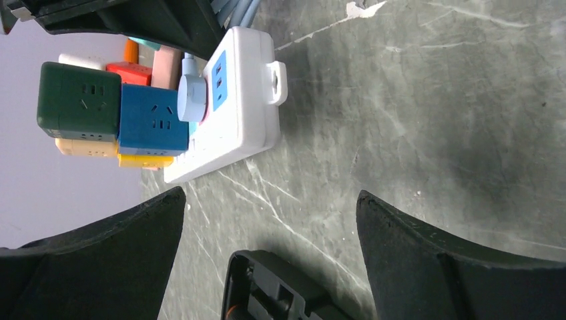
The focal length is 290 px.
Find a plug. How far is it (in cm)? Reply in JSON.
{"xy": [191, 96], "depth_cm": 21.6}
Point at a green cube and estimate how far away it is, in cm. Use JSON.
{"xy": [79, 90], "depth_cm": 24.1}
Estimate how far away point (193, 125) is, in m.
0.26
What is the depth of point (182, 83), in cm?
22.6
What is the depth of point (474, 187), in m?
0.15
